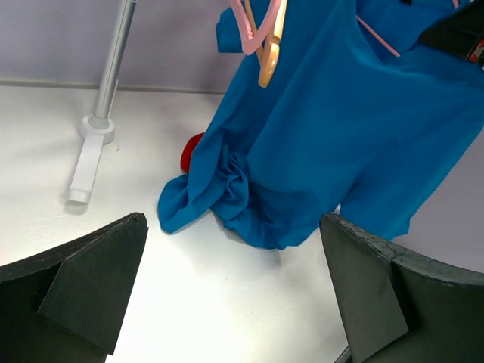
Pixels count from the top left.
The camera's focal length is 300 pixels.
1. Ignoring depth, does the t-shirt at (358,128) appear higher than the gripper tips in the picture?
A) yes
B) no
A
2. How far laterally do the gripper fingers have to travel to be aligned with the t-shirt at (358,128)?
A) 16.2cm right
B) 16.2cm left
A
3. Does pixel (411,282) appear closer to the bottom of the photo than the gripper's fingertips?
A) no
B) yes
B
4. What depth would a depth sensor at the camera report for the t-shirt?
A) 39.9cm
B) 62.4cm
A
